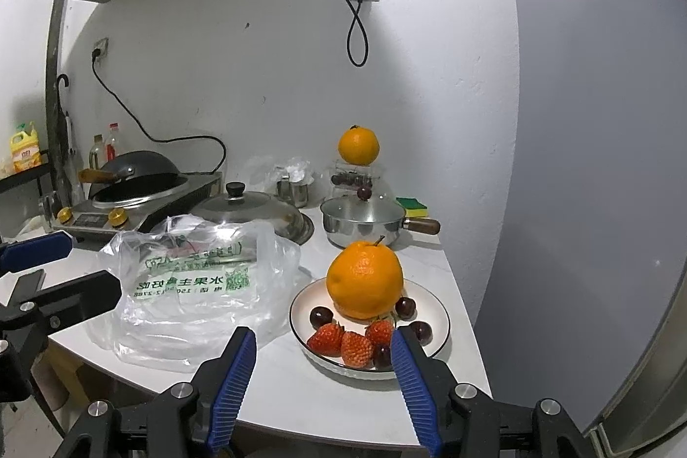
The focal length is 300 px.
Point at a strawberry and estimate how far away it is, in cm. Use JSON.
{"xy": [356, 348], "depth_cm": 28.1}
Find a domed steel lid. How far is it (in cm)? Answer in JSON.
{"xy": [235, 206], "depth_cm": 60.2}
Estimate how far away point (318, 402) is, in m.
0.265
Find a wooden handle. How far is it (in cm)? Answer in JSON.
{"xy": [418, 225], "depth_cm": 54.9}
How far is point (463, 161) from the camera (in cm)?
75.1
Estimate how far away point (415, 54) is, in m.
0.652
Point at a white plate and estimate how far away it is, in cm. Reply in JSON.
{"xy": [315, 295], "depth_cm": 39.2}
